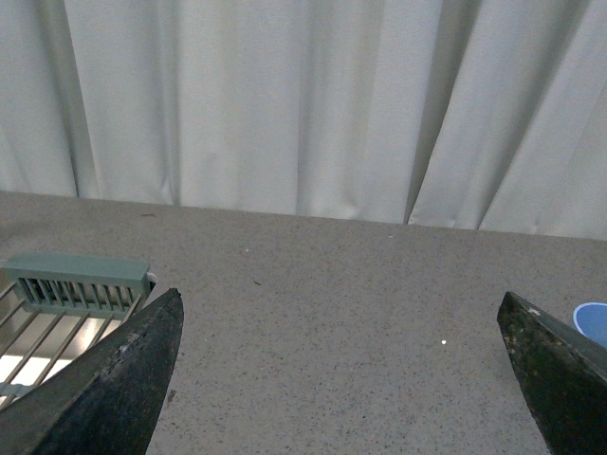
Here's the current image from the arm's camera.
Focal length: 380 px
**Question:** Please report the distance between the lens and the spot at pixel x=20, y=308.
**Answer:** 20.0 inches.

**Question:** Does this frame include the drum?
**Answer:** Nope.

